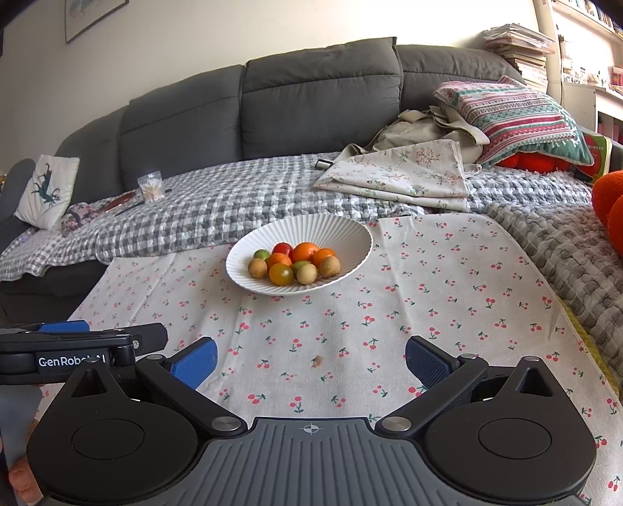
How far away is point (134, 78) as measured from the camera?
1.022m

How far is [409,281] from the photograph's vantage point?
37.8 centimetres

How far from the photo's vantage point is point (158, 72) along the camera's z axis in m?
1.019

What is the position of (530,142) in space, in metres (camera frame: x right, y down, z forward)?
(0.493, -0.287, 0.475)

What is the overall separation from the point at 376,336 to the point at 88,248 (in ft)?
2.392

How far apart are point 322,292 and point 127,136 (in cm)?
120.4

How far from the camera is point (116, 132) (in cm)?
100.0

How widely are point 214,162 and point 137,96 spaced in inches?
27.56

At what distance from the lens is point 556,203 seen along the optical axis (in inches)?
17.87

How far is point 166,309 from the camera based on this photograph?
0.410 m

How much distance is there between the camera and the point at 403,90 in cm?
84.3

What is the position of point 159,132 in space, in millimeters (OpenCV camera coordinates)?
(-624, -559, 973)

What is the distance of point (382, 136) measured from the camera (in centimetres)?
73.9

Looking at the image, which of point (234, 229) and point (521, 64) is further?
point (521, 64)

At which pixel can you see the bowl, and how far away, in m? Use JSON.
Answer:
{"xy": [312, 230], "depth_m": 0.490}

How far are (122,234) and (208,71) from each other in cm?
85.8

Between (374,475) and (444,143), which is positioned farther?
(444,143)

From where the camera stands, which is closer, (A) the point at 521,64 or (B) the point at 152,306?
(B) the point at 152,306
